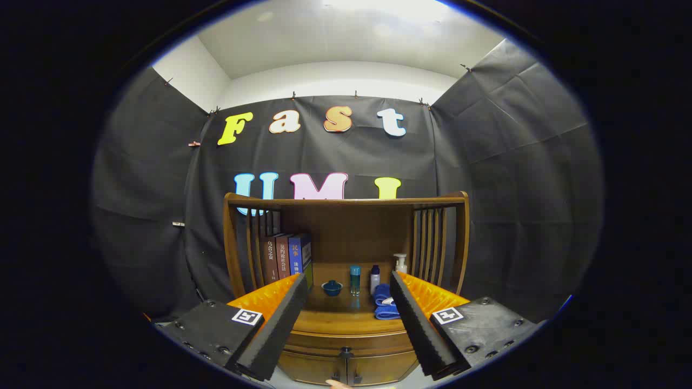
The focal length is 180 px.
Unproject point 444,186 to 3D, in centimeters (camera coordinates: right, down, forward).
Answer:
(70.0, -13.1, 117.0)

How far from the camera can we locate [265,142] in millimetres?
1105

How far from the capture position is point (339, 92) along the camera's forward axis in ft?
4.480

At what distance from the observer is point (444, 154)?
1.212m

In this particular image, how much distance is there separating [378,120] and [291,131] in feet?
2.264

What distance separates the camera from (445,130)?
4.099ft

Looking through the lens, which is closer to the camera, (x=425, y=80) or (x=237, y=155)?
(x=237, y=155)

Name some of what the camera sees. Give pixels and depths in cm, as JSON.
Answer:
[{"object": "folded blue cloth", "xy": [385, 314], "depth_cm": 38.4}, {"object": "brown wooden bench", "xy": [346, 320], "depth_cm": 39.3}]

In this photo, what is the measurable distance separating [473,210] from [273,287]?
113.1cm

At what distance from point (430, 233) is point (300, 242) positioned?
1.374 feet

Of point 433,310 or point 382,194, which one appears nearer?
point 433,310

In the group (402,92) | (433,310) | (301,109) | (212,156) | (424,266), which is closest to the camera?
(433,310)

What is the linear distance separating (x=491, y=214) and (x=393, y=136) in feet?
3.109

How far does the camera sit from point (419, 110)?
54.22 inches

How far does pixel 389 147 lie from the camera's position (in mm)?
1226

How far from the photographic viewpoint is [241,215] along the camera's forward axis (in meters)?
0.958

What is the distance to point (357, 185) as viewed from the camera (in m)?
1.117

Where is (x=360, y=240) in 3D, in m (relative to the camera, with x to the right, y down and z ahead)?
(0.044, 0.177, 0.682)
